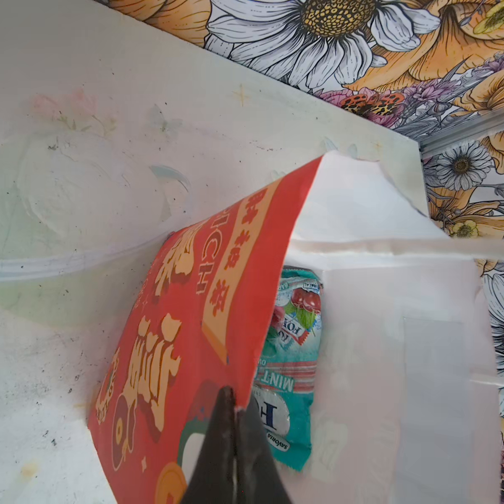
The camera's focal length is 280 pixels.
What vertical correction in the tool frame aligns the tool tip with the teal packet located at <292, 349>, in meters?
0.095 m down
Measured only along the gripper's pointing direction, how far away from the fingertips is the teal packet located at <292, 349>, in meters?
Around 0.115 m
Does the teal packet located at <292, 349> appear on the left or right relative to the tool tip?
Right
